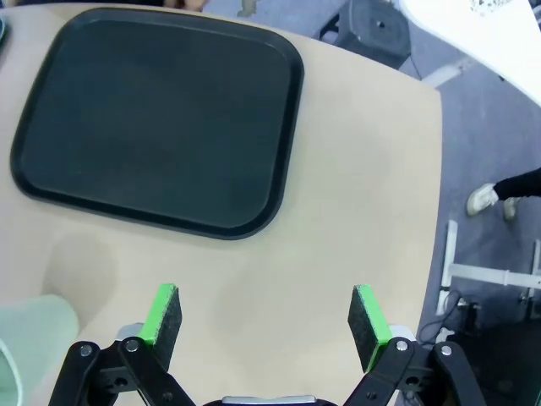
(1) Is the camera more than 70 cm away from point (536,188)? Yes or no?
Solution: Yes.
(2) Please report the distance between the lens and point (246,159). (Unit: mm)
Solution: 345 mm.
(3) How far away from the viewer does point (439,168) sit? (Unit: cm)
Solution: 41 cm.
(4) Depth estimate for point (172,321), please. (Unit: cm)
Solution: 11 cm.
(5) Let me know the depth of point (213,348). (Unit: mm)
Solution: 330 mm.
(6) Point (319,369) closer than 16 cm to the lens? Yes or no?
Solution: No.
